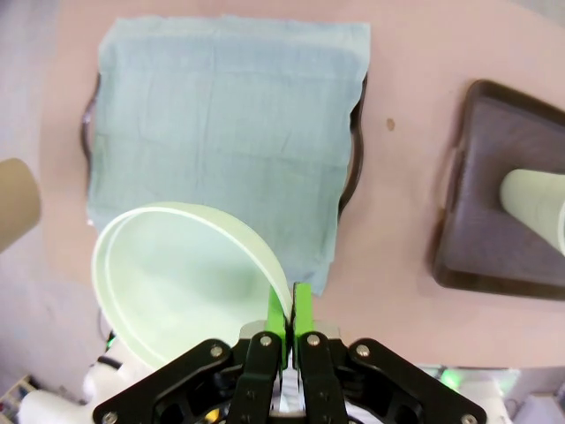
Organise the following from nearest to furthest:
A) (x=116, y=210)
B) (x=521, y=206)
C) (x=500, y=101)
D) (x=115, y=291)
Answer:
(x=115, y=291) → (x=521, y=206) → (x=500, y=101) → (x=116, y=210)

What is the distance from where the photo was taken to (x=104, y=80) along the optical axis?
410 millimetres

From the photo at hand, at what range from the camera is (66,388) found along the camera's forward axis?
2.05 m

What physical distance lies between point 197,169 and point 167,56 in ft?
0.56

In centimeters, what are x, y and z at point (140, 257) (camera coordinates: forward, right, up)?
(16.5, -7.9, -2.2)

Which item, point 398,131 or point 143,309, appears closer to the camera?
point 143,309

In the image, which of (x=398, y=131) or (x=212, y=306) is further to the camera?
(x=398, y=131)

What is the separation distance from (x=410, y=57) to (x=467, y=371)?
682 mm

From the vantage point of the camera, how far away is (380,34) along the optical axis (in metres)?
0.36

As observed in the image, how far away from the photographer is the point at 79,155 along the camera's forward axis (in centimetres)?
46.8

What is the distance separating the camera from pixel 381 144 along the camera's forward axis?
39.7 cm

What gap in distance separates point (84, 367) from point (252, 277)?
2.51m

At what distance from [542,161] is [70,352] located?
8.897ft

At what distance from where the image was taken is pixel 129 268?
0.543ft

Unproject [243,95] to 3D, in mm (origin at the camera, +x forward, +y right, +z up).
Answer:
(400, -53, 161)

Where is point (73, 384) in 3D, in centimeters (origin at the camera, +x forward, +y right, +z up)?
(200.2, -173.5, -137.5)

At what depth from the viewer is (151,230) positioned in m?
0.16

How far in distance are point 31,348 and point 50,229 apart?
2.53 metres

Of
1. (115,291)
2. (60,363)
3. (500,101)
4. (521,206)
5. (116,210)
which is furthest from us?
(60,363)

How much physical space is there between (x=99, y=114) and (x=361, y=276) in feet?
1.55

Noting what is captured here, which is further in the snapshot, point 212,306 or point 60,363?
point 60,363

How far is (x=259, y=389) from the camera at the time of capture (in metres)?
0.08

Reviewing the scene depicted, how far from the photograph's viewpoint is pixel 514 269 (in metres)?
0.40
